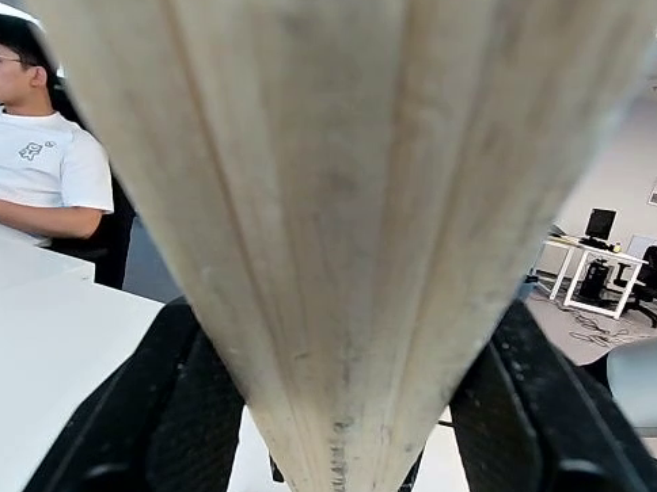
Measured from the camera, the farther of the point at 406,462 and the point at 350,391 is the point at 406,462.
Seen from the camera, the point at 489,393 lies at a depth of 62 mm.
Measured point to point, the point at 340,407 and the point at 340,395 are 5 mm apart.
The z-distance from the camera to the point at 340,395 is 68 mm.
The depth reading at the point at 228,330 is 61 mm.
